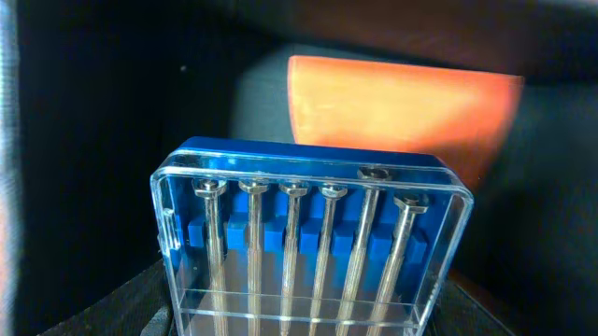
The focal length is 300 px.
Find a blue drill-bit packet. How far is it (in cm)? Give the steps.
Pixel: (308, 244)
Edges: (158, 236), (461, 236)
Size in the image = 461 - 158 = 303 px
True size ~ 6.6 cm
Distance from the camera = focal length * true size / size in the image = 300 * 6.6 / 303 = 6.5 cm
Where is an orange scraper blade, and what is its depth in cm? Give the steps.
Pixel: (402, 106)
Edges: (289, 109), (505, 133)
Size in the image = sqrt((505 - 289)**2 + (133 - 109)**2) = 217 px
True size ~ 10.3 cm
Distance from the camera = focal length * true size / size in the image = 300 * 10.3 / 217 = 14.2 cm
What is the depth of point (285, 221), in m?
0.069
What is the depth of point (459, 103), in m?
0.139
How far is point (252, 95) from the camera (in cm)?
14.0
